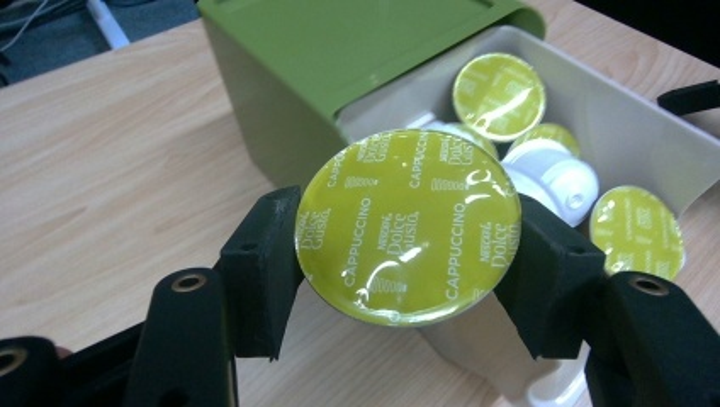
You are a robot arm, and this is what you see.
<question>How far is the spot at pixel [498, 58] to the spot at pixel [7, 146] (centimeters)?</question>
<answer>~39.7 cm</answer>
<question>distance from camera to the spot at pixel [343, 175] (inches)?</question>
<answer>~3.7 in</answer>
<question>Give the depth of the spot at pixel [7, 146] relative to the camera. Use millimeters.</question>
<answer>~314 mm</answer>
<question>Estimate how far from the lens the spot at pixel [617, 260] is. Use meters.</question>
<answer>~0.179 m</answer>
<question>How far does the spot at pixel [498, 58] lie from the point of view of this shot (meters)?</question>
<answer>~0.212 m</answer>
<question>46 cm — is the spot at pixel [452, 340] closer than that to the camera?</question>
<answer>Yes</answer>
